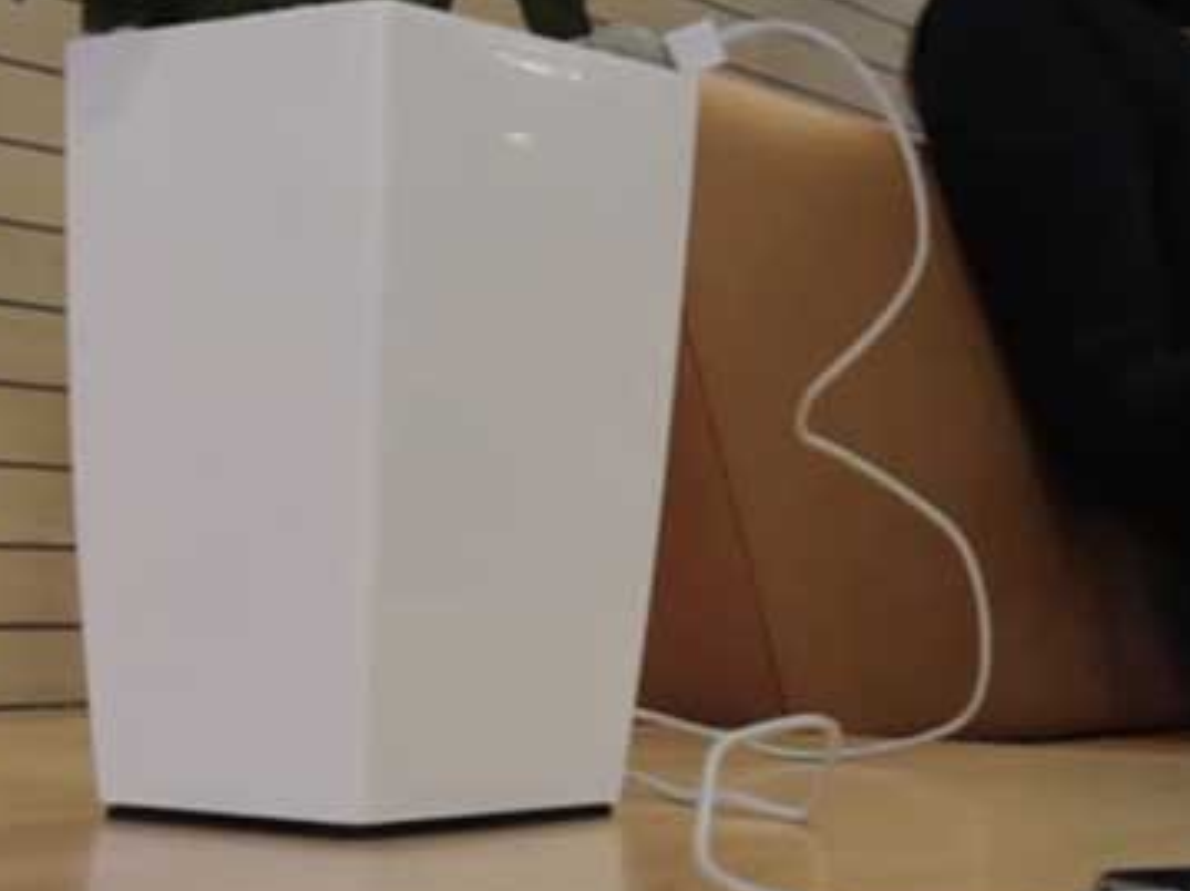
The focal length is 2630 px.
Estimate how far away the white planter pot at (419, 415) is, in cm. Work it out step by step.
Endpoints: (367, 0), (367, 826)
Real span ≈ 29.9 cm
Apparent span = 826 − 0 = 826 px
Distance from the camera = focal length × real span / apparent span = 2630 × 29.9 / 826 = 95.2 cm
